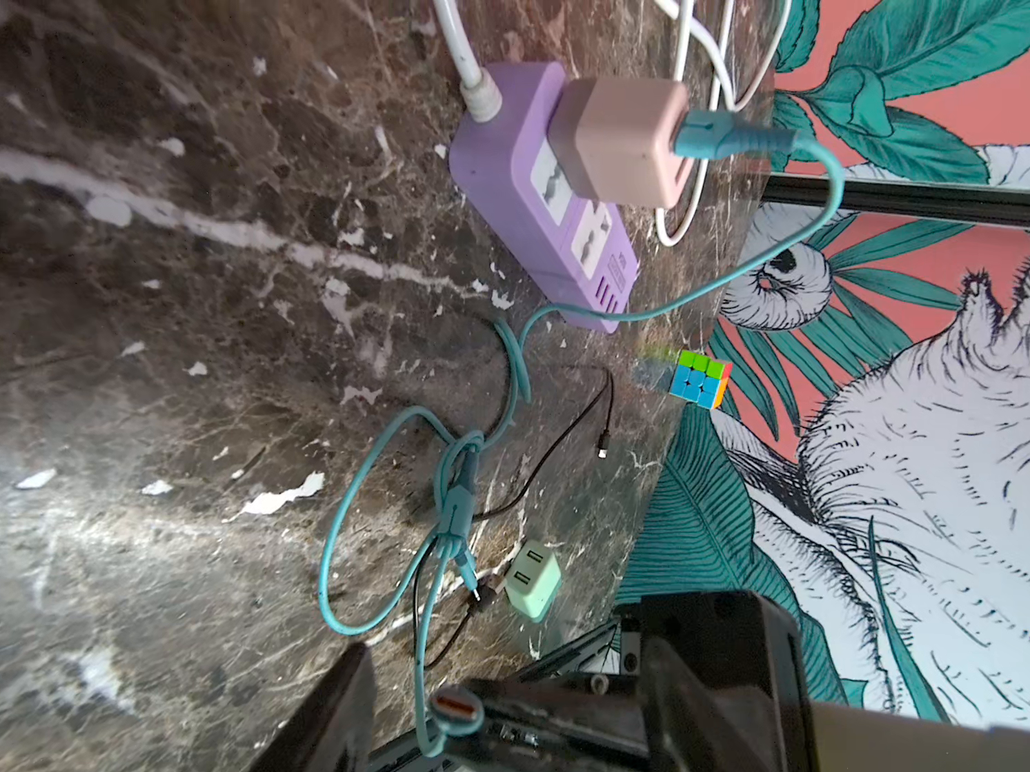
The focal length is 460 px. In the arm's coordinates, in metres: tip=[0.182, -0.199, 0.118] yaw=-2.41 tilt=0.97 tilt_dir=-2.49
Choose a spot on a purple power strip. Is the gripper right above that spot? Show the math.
Purple power strip: at (563, 234)
Going straight down, the gripper lands at: (227, 468)
Gap right in the image ≈ 0.153 m
Gap up in the image ≈ 0.044 m
Image right, in the arm's axes = (cos(yaw), sin(yaw)) = (cos(-2.41), sin(-2.41)) = (-0.744, -0.668)
Image up, in the arm's axes = (-sin(yaw), cos(yaw)) = (0.668, -0.744)
Move = gap right × image right + gap up × image up = 0.153 × (-0.744, -0.668) + 0.044 × (0.668, -0.744) = (-0.084, -0.135) m
New position = tip + move = (0.182, -0.199) + (-0.084, -0.135) = (0.098, -0.334) m
Length of the move = √((-0.084)² + (-0.135)²) = 0.159 m
Lined up (within 0.02 m)? 0.159 ≥ 0.02, so no
